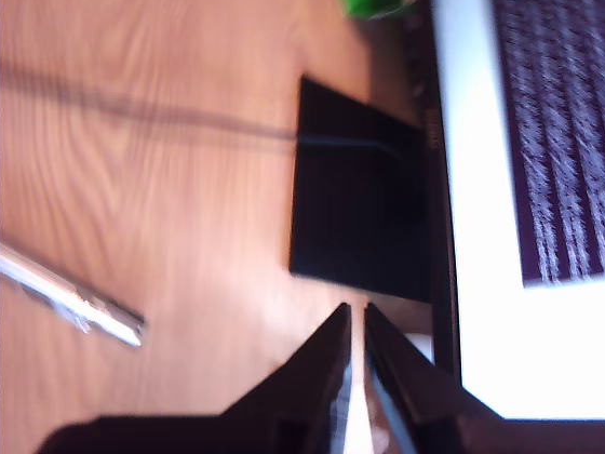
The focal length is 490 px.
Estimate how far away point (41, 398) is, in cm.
25.0
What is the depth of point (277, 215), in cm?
38.3
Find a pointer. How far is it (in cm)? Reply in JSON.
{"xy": [67, 298], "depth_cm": 25.9}
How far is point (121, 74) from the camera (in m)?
0.329
